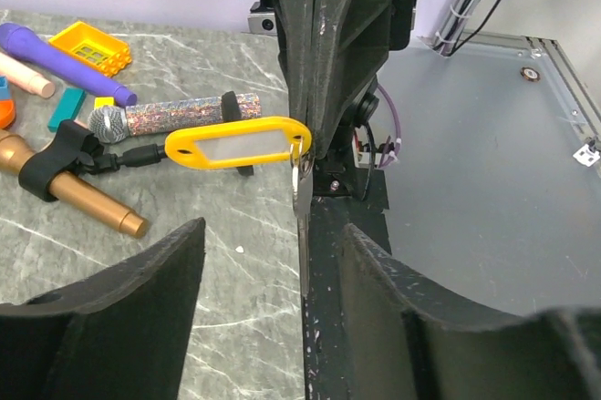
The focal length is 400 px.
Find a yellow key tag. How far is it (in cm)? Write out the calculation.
Location: (258, 140)
Edges: (167, 154), (310, 134)
Apparent span = √((310 - 167)² + (154 - 134)²) = 144 px
True span ≈ 4.8 cm
Distance = focal length · true span / apparent span = 400 · 4.8 / 144 = 13.3 cm
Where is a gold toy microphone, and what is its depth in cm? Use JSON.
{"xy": [5, 151], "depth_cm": 46.4}
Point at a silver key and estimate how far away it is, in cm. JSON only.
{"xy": [301, 163], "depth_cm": 13.1}
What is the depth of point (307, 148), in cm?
13.0
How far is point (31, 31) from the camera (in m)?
0.588
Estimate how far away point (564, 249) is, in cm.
54.7
